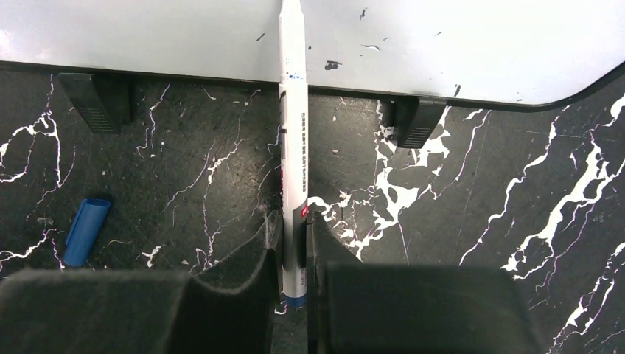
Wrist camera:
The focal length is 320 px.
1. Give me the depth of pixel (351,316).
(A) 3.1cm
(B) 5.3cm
A
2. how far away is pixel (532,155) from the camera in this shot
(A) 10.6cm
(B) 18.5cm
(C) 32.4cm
B
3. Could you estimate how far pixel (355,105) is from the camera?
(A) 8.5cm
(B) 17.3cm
B
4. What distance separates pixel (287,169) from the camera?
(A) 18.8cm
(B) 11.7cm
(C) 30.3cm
B
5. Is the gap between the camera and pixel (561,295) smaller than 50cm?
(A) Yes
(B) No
A
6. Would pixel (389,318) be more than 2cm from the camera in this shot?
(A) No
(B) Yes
B
